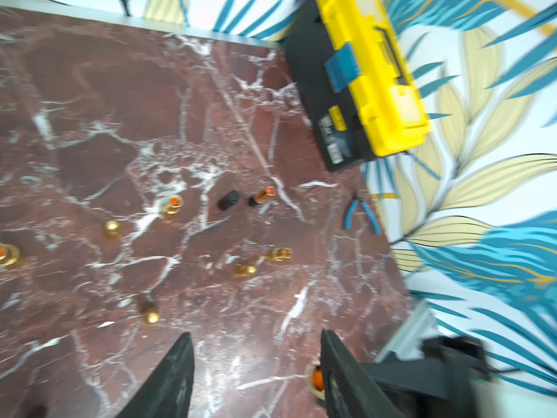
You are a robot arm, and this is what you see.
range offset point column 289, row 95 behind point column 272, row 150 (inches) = 3
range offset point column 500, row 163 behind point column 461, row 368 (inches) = 14
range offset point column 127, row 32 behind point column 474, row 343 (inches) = 7
